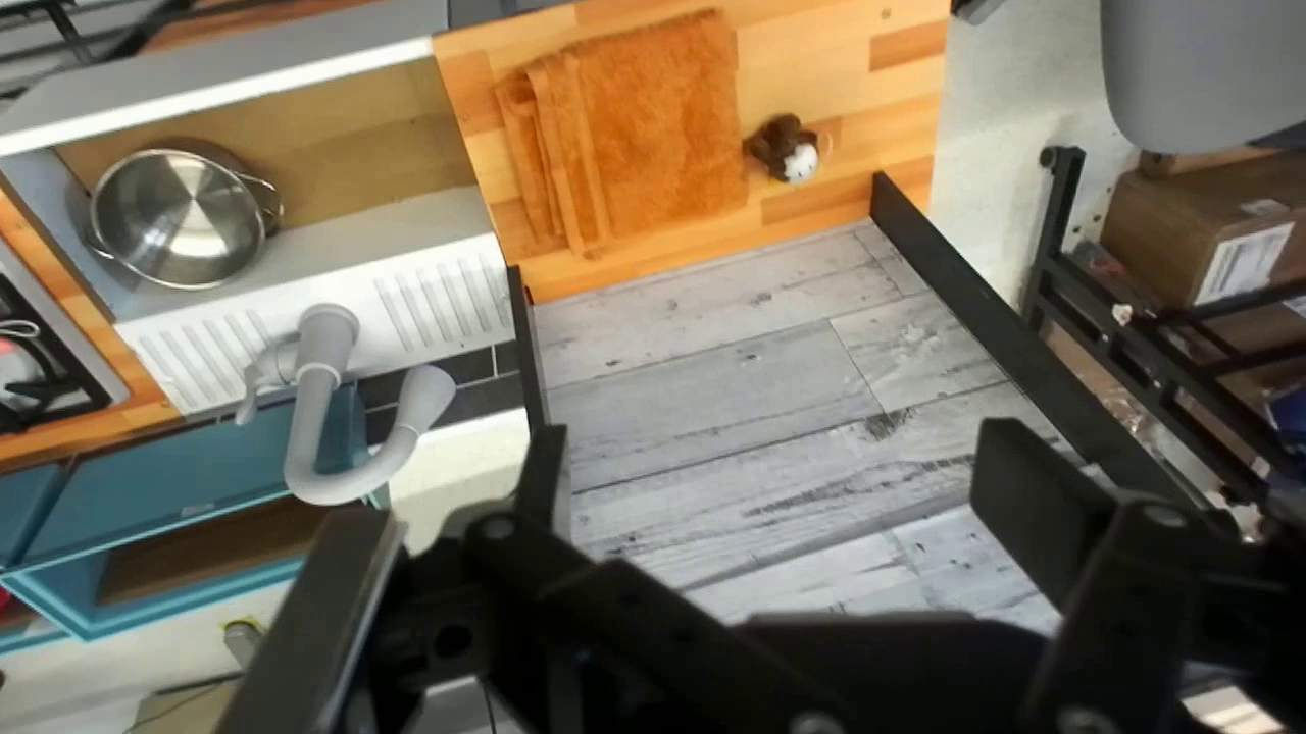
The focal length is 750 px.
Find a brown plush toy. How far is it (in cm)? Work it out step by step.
Pixel: (782, 144)
Opposite edges: (763, 125), (812, 174)
Span in the image = √((812 - 763)² + (174 - 125)²) = 69 px
Actual span ≈ 5.9 cm
Distance = focal length · actual span / span in the image = 750 · 5.9 / 69 = 64.1 cm
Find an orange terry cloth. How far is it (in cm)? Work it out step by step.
Pixel: (659, 67)
Opposite edges: (591, 137), (736, 109)
Span in the image = √((736 - 591)² + (137 - 109)²) = 148 px
Actual span ≈ 11.8 cm
Distance = focal length · actual span / span in the image = 750 · 11.8 / 148 = 59.8 cm
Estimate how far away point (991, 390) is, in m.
0.507
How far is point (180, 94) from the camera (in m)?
0.529
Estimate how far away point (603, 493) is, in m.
0.494
